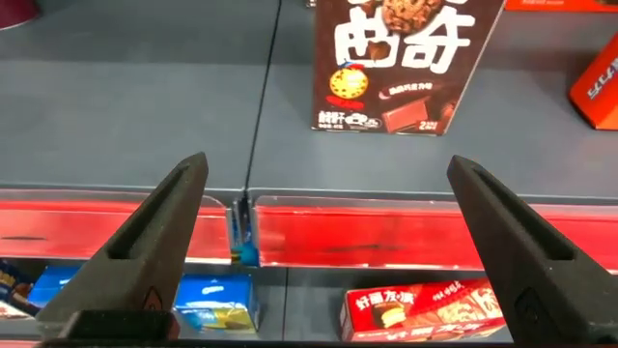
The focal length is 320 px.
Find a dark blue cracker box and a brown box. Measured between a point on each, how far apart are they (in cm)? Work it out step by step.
Dark blue cracker box: pixel (217, 305), depth ≈ 41.5 cm
Brown box: pixel (400, 46), depth ≈ 16.8 cm
Difference in the image plane ≈ 29.5 cm
Depth difference = 41.5 - 16.8 = 24.7 cm
Straight-line distance = sqrt(difference in the image plane^2 + depth difference^2) = sqrt(29.5^2 + 24.7^2) = 38.5 cm
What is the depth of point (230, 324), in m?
0.47
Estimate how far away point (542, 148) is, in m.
0.20
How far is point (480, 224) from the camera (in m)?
0.10
